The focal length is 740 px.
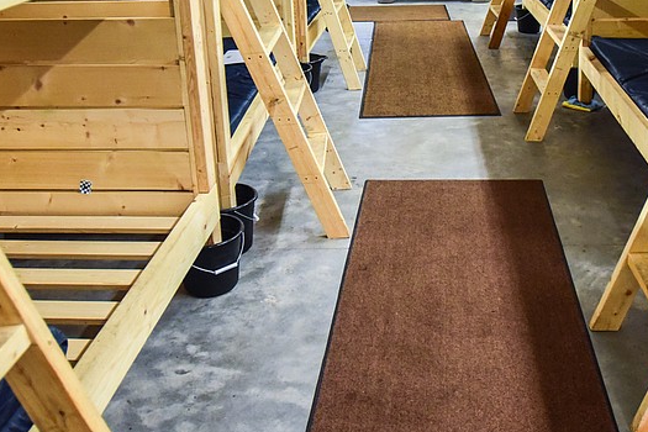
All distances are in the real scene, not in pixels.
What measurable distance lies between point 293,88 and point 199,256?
39.0 inches

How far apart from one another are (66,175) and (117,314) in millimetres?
899

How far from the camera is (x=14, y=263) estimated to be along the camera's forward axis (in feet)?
8.17

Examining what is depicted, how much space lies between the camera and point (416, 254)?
2.87 m

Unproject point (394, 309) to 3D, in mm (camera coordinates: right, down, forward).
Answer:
(246, 308, 2546)

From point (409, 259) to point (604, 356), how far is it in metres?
0.84

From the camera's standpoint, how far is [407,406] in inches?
82.9

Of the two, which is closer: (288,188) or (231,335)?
(231,335)

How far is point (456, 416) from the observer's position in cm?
205

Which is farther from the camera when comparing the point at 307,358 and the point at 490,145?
the point at 490,145

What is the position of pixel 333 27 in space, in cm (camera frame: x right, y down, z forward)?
(7, -126, 485)

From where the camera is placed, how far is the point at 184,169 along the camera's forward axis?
253cm

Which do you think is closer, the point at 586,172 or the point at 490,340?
the point at 490,340

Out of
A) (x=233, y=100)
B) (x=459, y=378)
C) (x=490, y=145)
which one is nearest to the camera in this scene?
(x=459, y=378)

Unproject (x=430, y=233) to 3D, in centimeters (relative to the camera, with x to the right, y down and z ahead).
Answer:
(44, 7, 302)

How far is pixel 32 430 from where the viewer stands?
1445mm

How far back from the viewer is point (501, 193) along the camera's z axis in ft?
10.9

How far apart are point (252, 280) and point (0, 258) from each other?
1.70 m

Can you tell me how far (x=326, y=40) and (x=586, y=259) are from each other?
4.05 meters

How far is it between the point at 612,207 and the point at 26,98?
2.33m

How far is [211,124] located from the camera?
8.41 feet

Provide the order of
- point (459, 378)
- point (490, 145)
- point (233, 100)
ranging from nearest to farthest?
point (459, 378), point (233, 100), point (490, 145)

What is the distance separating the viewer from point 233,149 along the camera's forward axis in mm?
2773
